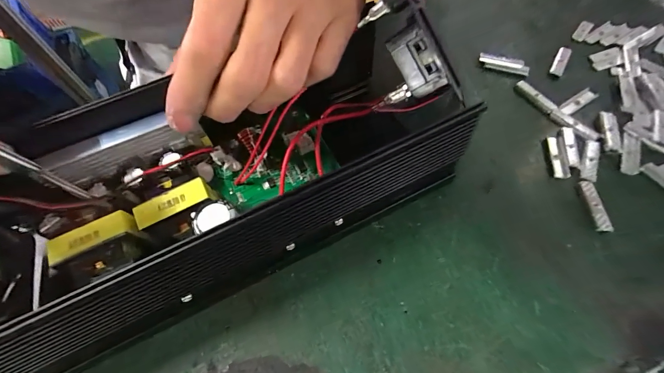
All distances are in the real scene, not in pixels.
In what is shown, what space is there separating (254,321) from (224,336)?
15mm

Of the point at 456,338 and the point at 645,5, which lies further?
the point at 645,5

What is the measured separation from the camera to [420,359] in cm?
14.4

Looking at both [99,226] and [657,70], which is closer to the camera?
[99,226]

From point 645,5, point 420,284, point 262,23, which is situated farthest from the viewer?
point 645,5

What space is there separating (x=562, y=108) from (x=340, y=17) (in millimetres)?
157

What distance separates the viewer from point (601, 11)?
244 millimetres

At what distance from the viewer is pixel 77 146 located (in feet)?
0.510

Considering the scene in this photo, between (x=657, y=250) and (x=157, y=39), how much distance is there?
39.3cm

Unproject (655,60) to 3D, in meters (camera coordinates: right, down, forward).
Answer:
(0.219, -0.085, 0.214)

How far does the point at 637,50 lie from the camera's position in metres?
0.218

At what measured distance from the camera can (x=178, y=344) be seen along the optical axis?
154 mm

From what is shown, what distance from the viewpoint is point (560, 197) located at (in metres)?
0.180

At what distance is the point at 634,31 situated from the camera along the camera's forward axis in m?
0.228

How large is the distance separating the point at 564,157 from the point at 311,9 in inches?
6.53

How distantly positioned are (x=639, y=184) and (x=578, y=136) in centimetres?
4.0

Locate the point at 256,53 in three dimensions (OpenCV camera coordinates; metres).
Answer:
(-0.033, -0.057, 0.136)

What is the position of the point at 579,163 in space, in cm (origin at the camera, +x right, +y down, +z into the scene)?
(14.4, -1.3, 18.4)

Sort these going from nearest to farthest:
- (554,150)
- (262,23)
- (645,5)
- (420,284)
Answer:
(262,23), (420,284), (554,150), (645,5)

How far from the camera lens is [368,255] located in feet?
0.558

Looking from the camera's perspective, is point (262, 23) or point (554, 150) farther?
point (554, 150)

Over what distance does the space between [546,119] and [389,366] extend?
7.06 inches

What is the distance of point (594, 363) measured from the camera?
0.138m
